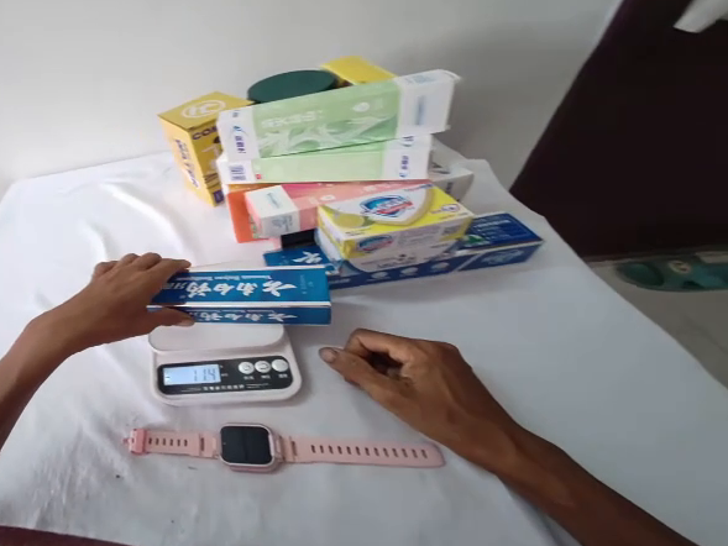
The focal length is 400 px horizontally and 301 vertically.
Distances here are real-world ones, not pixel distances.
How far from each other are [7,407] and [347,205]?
35.3 cm

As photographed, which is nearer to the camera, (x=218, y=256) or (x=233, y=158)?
(x=233, y=158)

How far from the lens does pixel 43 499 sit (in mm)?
273

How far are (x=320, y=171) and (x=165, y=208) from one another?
25.7cm

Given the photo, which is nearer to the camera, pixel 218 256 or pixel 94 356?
pixel 94 356

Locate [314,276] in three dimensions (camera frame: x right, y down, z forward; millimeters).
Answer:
(-38, 5, 378)

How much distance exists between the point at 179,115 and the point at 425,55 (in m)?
0.43

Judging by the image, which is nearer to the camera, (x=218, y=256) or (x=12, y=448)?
(x=12, y=448)

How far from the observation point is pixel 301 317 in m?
0.38

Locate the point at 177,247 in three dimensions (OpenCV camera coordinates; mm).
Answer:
(-216, -40, 484)

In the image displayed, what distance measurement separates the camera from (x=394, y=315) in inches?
17.28

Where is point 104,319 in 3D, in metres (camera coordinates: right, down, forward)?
(-0.176, 0.051, 0.259)

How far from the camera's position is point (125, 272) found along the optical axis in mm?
299

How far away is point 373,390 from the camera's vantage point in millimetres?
345

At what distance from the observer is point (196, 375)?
1.179ft

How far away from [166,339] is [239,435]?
120 mm

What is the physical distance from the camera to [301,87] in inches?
20.02

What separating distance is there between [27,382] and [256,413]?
0.20 meters

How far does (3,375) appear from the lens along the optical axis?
8.16 inches

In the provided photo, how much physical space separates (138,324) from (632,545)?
0.31m

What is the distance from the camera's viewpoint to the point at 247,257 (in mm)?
495
